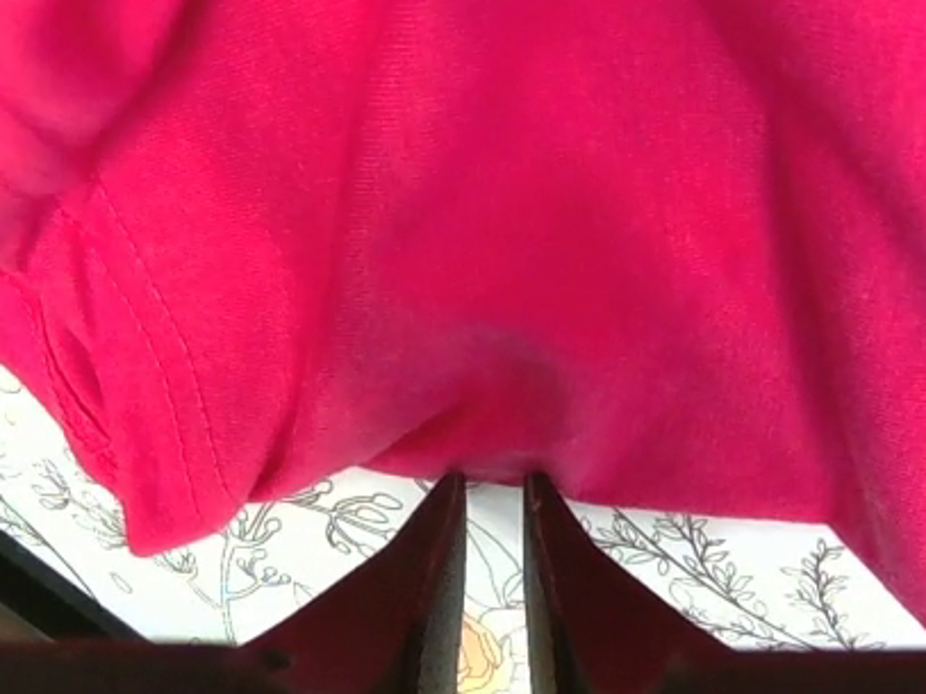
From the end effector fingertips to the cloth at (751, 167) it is 7.0 cm.
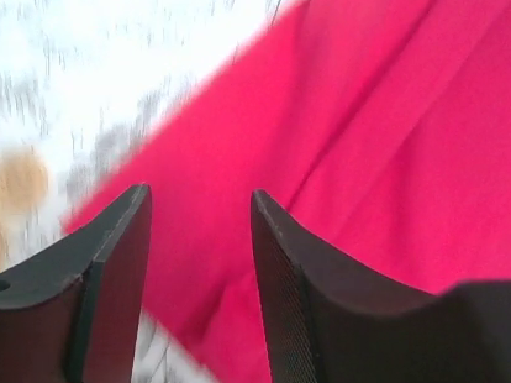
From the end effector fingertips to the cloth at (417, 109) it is 13.7 cm.
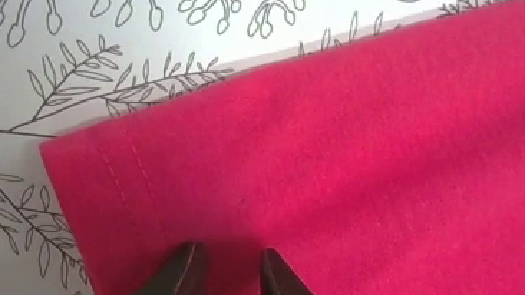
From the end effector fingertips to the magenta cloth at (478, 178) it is 7.4 cm.
